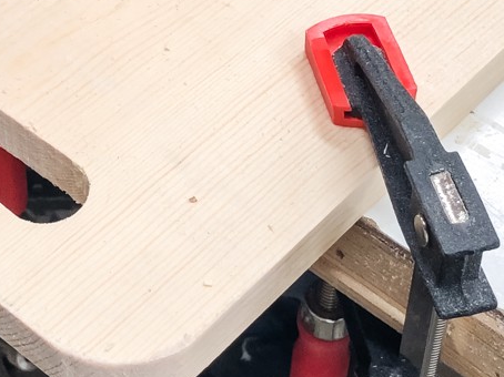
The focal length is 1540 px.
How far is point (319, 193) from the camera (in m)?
0.502
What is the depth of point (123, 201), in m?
0.497
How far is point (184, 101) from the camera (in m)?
0.522
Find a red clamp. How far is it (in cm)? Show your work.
Pixel: (333, 42)
Edges: (325, 105), (378, 14)
Size in the image = sqrt((378 - 325)^2 + (105 - 14)^2) = 105 px
Physical size ≈ 3.6 cm
Depth = focal length * physical size / size in the image = 1540 * 3.6 / 105 = 52.8 cm
